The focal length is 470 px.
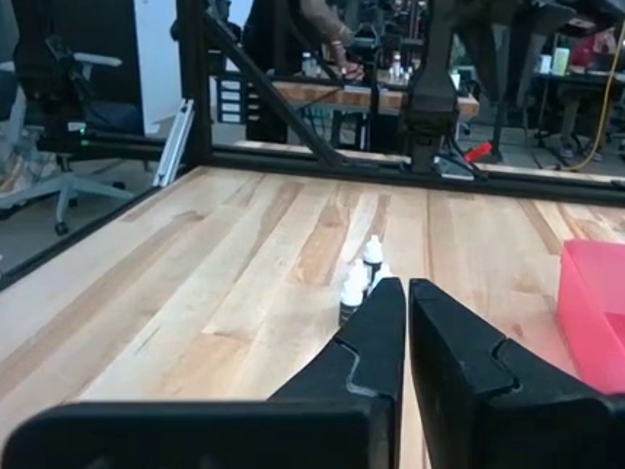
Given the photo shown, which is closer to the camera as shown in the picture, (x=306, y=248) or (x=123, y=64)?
(x=306, y=248)

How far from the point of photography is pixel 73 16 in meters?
2.806

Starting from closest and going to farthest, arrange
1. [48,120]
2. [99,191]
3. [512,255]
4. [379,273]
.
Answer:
[379,273] < [512,255] < [48,120] < [99,191]

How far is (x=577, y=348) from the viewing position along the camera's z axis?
1.155 feet

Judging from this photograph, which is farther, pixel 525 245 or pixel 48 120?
pixel 48 120

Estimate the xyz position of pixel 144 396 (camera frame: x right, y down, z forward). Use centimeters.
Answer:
(-10.8, 10.6, 32.6)

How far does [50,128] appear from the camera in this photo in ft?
2.987

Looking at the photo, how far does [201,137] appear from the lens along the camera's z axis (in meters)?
0.781

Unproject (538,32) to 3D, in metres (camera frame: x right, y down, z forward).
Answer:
(0.163, -0.146, 0.323)

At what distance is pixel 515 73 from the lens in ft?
1.091

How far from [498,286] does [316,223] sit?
9.26 inches

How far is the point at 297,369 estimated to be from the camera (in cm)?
35.0

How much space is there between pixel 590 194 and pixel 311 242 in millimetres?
465

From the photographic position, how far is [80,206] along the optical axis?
2.644m

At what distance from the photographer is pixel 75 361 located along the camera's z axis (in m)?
0.356

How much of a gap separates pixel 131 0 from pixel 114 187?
106.3 centimetres

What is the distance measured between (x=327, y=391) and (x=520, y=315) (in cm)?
40.3

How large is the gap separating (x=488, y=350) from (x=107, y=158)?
0.909 m

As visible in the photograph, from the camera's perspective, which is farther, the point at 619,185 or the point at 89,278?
the point at 619,185

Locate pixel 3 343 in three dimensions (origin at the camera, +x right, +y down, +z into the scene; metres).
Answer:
(-0.223, 0.079, 0.375)

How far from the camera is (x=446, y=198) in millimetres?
699

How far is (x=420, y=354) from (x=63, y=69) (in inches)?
38.17

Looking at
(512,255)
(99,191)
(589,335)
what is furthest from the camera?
(99,191)
